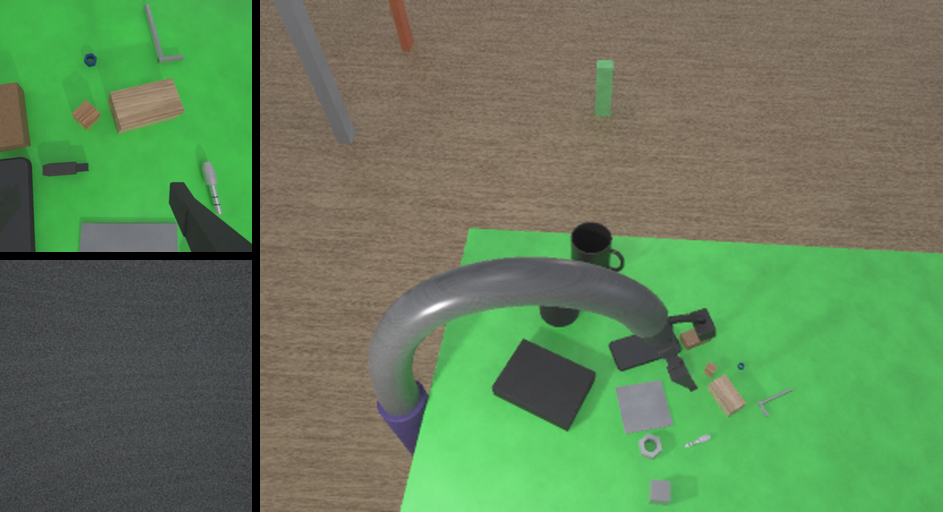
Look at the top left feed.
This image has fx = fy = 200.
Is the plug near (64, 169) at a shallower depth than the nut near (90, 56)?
Yes.
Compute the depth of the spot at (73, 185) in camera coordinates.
19.5 cm.
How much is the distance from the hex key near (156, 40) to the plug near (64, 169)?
18.2 cm.
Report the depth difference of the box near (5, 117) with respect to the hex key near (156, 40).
-6.5 cm.
